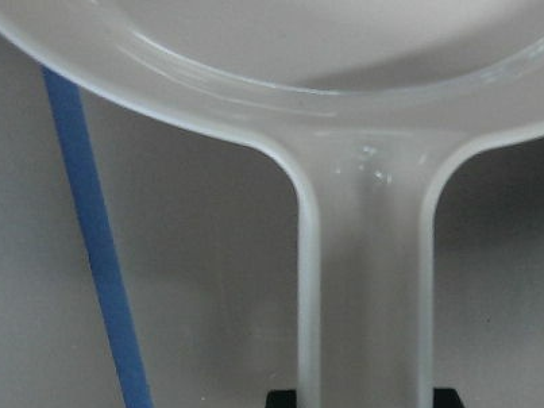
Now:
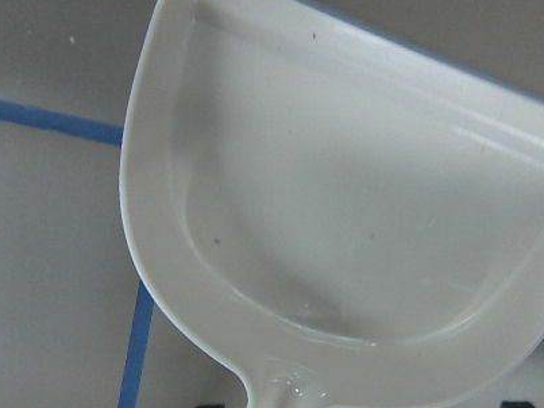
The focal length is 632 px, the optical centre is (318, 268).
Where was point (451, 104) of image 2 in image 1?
out of view
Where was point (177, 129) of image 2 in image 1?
out of view
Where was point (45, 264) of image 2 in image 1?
out of view
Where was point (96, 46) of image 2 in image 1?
out of view
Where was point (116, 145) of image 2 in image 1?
out of view
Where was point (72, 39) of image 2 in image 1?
out of view
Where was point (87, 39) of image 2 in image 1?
out of view
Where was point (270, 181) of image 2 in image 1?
out of view
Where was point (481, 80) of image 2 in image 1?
out of view
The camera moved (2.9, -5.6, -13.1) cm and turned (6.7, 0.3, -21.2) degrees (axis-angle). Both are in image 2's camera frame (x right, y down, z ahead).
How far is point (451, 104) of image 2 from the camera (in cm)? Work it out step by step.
Same point in image 1: out of view, so can't triangulate
Estimated depth ≈ 32.2 cm
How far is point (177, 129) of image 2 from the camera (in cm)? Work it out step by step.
Same point in image 1: out of view, so can't triangulate
Estimated depth ≈ 31.8 cm
